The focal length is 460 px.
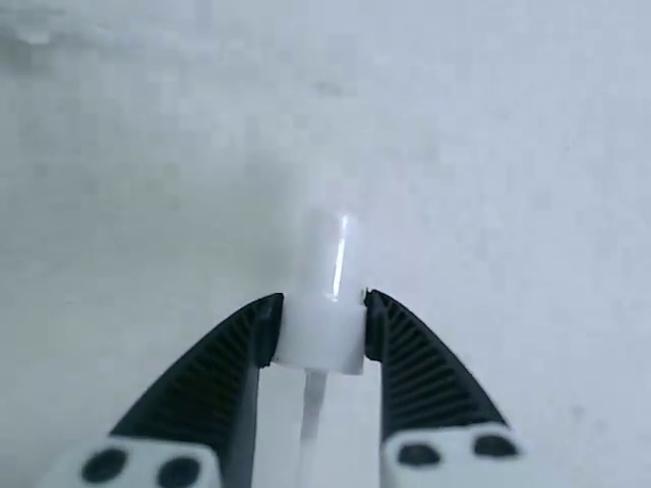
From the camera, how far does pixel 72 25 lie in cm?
15.5

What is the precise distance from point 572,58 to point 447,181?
6.1cm

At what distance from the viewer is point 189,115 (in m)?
0.161

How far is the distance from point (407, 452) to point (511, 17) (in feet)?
0.490

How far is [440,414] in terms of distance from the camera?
0.287ft

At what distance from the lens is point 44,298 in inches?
6.59

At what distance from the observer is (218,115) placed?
0.161 m

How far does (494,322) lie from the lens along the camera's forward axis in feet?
0.581

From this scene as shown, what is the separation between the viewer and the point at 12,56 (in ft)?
0.511

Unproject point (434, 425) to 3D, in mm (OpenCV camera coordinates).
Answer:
(18, 33, 85)

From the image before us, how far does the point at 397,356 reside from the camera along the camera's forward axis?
0.350ft

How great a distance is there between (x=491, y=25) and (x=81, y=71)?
5.60 inches

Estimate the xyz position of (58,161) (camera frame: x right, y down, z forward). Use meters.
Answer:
(-0.097, -0.029, 0.161)

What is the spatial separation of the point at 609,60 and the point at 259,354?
0.517ft

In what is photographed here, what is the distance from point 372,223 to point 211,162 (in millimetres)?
62

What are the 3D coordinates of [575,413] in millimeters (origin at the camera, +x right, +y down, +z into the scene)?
(96, 68, 184)

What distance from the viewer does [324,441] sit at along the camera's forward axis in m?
0.182
